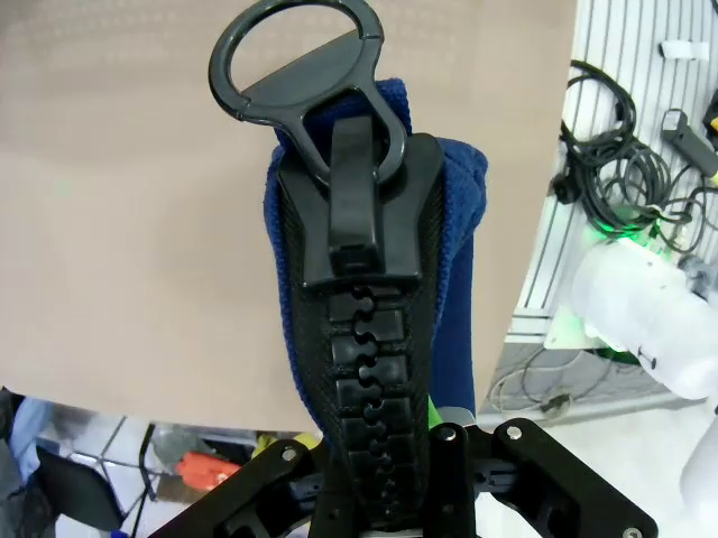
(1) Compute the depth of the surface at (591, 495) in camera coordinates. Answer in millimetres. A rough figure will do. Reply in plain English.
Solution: The surface at (591, 495) sits 74 mm from the camera.
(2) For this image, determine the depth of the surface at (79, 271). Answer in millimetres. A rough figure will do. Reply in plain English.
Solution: The z-distance from the camera to the surface at (79, 271) is 309 mm.
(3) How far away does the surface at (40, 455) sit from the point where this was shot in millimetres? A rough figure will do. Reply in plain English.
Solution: In camera coordinates, the surface at (40, 455) has a depth of 1094 mm.
